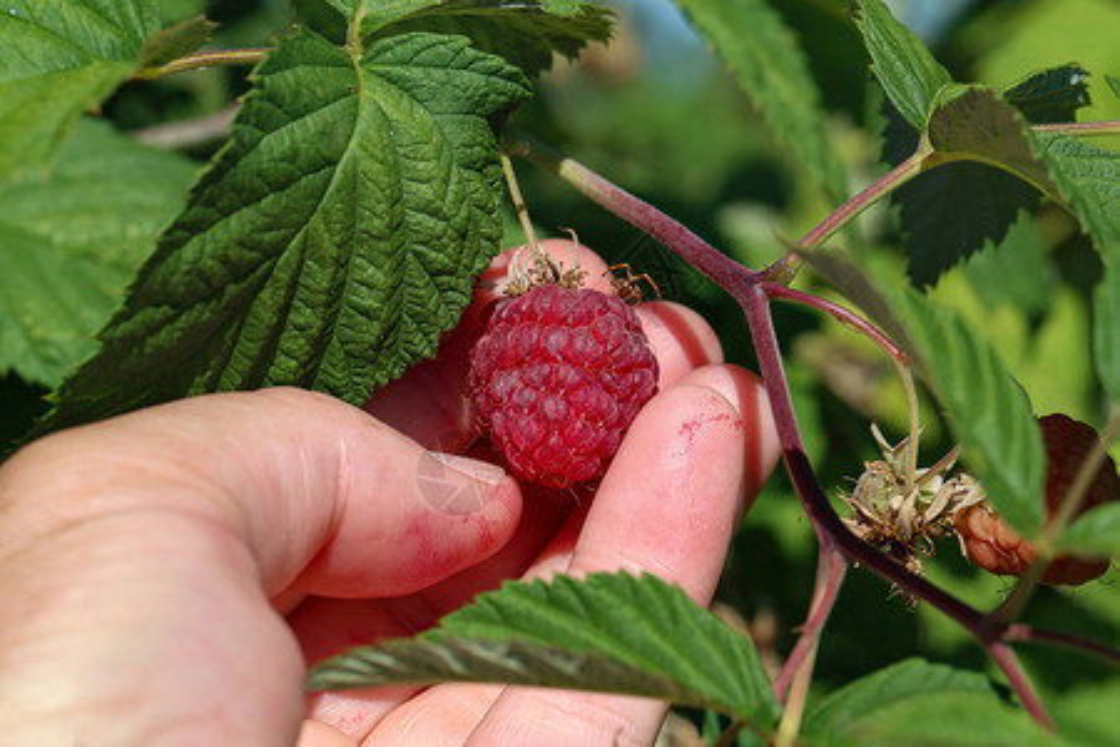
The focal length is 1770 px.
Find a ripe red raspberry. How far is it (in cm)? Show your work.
Location: (561, 382)
Opposite edges: (541, 484), (578, 290)
Span in pixels = √((578 − 541)² + (484 − 290)²) = 197 px
Actual span ≈ 2.1 cm
Distance = focal length × actual span / span in pixels = 1770 × 2.1 / 197 = 18.9 cm
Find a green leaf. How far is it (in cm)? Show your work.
Location: (317, 232)
Opposite edges: (48, 422), (501, 63)
Span in pixels = √((501 − 48)² + (422 − 63)²) = 578 px
Actual span ≈ 5.7 cm
Distance = focal length × actual span / span in pixels = 1770 × 5.7 / 578 = 17.5 cm
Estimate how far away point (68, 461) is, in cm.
15.5
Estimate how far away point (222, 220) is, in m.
0.163
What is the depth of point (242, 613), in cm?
15.1
